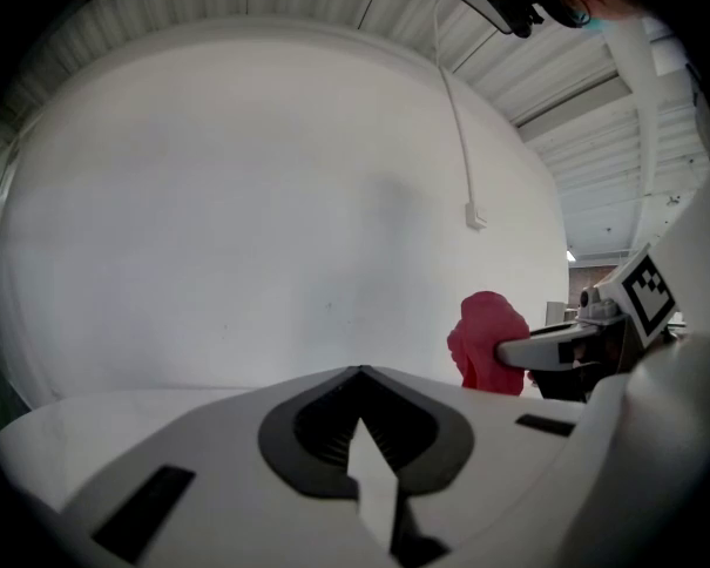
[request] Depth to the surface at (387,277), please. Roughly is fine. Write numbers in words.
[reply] Forty-five centimetres.
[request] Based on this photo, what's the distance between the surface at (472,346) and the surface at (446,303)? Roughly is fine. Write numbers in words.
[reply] Thirty-nine centimetres.
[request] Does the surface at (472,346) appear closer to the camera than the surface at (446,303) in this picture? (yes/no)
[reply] Yes.
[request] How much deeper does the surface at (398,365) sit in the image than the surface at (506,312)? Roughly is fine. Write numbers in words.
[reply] Thirty centimetres.
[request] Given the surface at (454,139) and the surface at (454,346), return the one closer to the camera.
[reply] The surface at (454,346).
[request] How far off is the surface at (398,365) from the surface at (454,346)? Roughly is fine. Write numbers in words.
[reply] Thirty-three centimetres.
